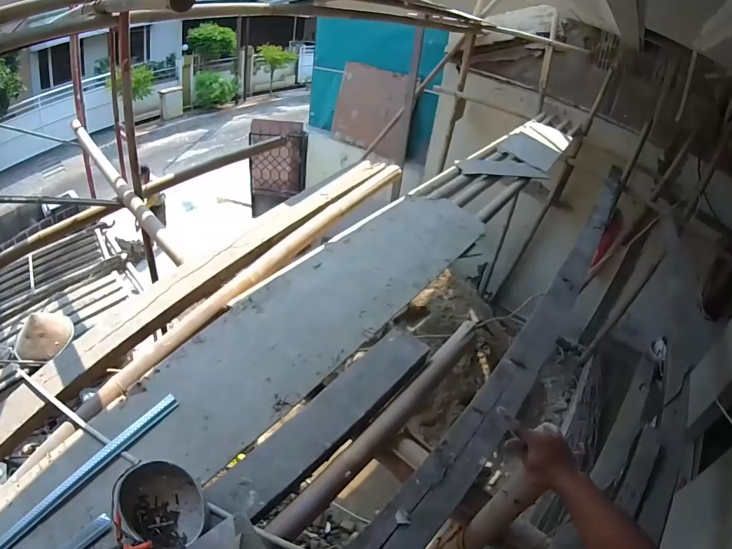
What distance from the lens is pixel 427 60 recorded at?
459.5 centimetres

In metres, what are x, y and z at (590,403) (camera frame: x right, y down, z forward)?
(2.108, 1.187, 3.214)

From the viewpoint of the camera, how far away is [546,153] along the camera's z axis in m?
2.51

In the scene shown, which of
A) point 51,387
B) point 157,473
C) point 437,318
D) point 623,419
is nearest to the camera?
point 157,473

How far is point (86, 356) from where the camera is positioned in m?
0.90

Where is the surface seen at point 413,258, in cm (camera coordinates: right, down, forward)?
(15.6, -5.4, 132.1)

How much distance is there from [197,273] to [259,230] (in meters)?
0.28

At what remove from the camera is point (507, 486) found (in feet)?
2.02

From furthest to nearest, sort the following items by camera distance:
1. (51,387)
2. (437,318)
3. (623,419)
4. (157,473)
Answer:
(437,318) → (623,419) → (51,387) → (157,473)

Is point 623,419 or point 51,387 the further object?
point 623,419

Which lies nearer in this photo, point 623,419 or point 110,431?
point 110,431

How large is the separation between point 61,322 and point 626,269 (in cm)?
469.0

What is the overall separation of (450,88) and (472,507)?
4.29 metres

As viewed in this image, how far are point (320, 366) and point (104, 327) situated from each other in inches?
25.64

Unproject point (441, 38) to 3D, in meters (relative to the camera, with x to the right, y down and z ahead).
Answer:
(0.898, -2.888, 4.245)

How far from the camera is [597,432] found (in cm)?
289.1

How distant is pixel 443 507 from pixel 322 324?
1.900 feet

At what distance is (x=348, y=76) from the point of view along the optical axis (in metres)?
5.31

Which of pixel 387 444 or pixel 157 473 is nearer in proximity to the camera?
pixel 157 473

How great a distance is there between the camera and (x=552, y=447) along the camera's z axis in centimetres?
50.3

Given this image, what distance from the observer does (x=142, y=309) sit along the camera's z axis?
104.1 cm

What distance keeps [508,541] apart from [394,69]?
5.17 metres

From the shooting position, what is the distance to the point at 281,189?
651.2 centimetres
